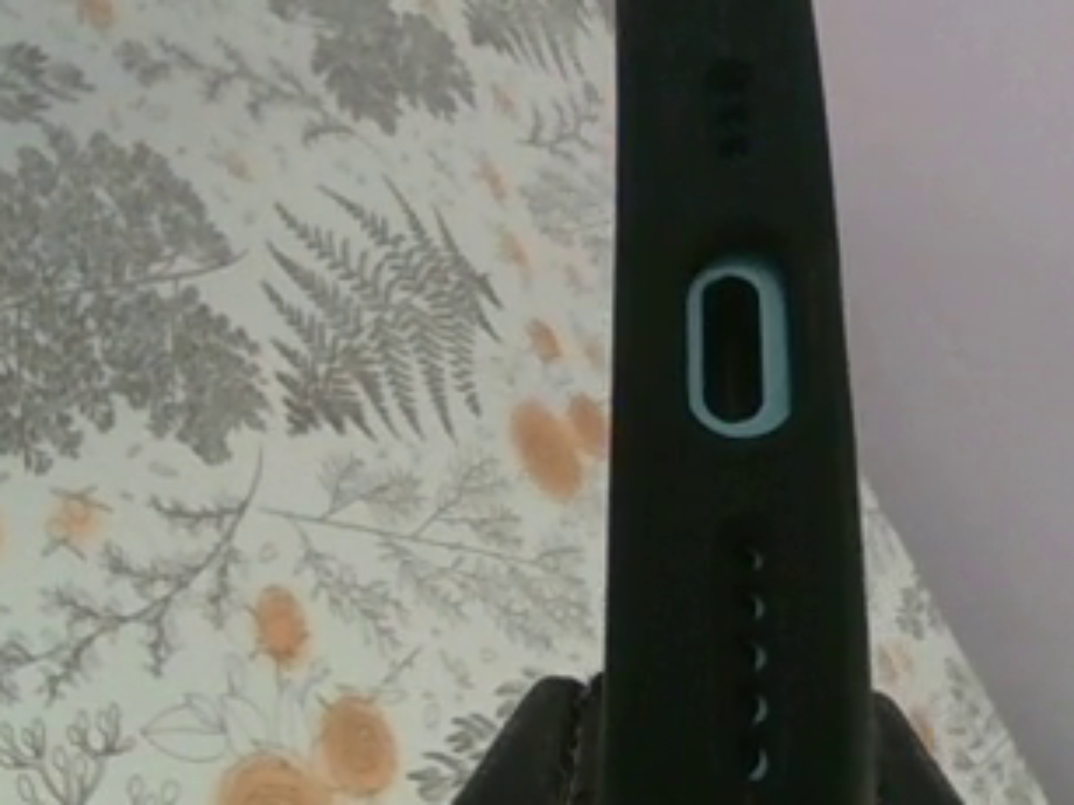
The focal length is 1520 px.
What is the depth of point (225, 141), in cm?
50.3
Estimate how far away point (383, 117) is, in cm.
60.1
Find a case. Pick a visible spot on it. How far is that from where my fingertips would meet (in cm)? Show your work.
Where the fingertips would meet: at (717, 768), depth ≈ 9.5 cm
Case: at (729, 439), depth ≈ 7.3 cm
Forward = object depth − fingertip depth = 7.3 − 9.5 = -2.2 cm
Right of the fingertips ≈ 0.0 cm
Down from the fingertips ≈ -2.4 cm
Straight-line distance = √(forward² + right² + down²) = √((-2.2)² + 0.0² + (-2.4)²) = 3.3 cm
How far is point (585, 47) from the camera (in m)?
0.815
